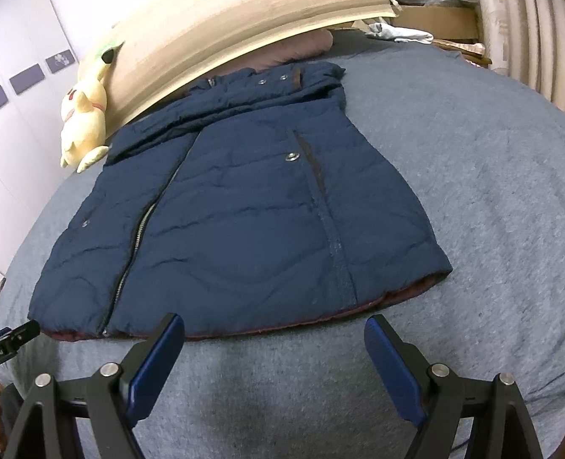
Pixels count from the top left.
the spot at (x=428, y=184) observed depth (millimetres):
200
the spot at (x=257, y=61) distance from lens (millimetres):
663
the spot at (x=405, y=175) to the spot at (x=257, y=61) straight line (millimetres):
667
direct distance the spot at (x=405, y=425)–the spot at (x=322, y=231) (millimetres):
128
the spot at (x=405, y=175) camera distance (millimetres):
215
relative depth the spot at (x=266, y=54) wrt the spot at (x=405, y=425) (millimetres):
553
